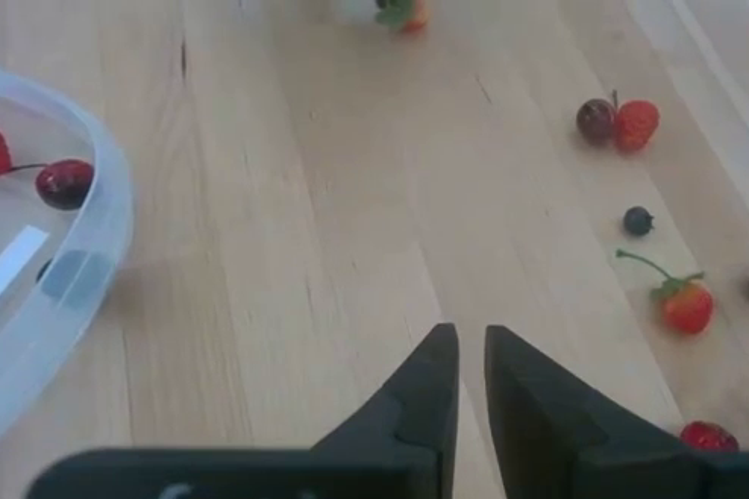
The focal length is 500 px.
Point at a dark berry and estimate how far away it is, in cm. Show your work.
Position in the image: (64, 181)
Edges: (64, 161), (64, 210)
Span in the image = 210 - 161 = 49 px
Physical span ≈ 2.2 cm
Distance from the camera = focal length · physical span / span in the image = 500 · 2.2 / 49 = 22.4 cm
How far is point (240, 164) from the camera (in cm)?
26.0
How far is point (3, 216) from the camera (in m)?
0.232
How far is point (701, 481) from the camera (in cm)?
3.7
